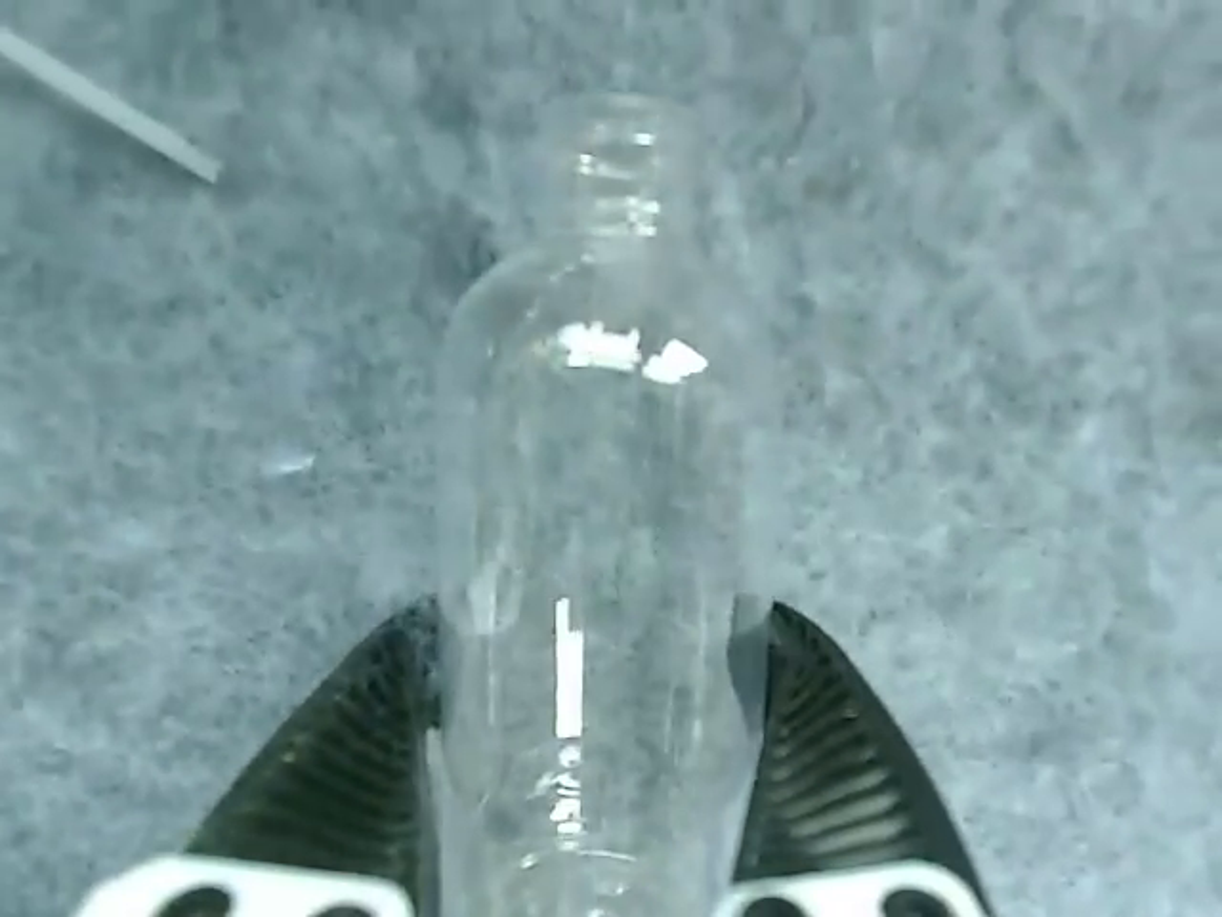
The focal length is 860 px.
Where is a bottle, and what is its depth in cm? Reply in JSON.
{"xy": [604, 381], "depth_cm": 11.2}
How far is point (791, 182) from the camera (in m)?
0.116
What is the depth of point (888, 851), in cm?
8.1
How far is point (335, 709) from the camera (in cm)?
9.7
